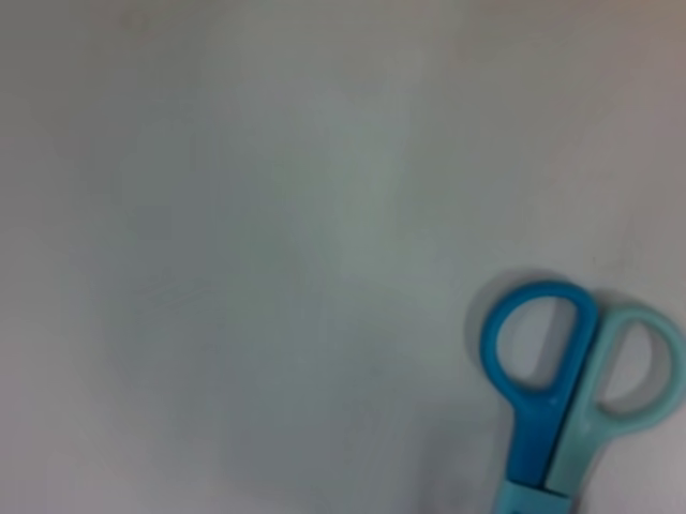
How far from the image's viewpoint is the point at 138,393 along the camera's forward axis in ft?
0.611

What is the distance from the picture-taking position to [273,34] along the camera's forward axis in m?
0.173

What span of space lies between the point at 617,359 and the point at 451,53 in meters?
0.091

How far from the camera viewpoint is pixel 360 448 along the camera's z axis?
181 mm

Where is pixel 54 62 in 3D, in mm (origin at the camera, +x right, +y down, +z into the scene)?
(-81, -54, 180)

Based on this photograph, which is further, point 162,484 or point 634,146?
point 162,484

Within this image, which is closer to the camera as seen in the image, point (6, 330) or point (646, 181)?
point (646, 181)

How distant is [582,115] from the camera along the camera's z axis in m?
0.167

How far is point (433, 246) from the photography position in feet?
0.571

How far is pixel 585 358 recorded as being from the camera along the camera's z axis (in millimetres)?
172

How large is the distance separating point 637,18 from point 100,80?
0.141 m

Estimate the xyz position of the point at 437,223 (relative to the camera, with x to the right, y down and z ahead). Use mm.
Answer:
(23, -9, 173)

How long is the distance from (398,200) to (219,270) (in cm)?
5.3

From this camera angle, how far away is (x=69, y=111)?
0.594 ft

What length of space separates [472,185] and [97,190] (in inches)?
4.07

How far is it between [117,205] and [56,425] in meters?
0.067

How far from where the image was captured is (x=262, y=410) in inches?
7.20

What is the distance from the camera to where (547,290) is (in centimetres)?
17.0

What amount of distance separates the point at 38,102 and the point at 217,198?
5.7 cm

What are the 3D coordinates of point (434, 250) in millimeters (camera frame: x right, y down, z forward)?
(23, -2, 174)
